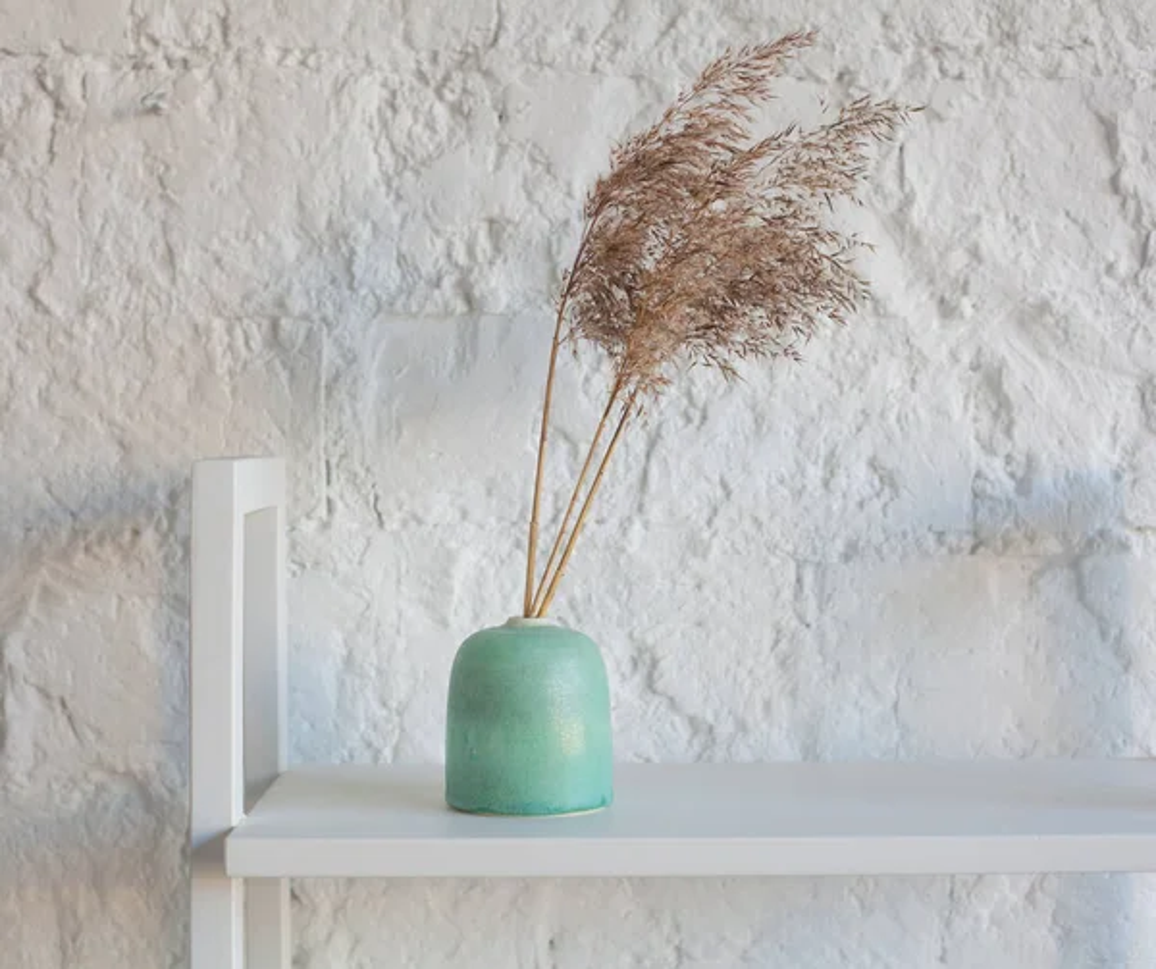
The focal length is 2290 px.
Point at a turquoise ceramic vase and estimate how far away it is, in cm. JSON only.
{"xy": [528, 723], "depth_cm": 145.9}
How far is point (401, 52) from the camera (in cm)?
169.1
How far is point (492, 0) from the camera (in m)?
1.691
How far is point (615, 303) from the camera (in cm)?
150.2
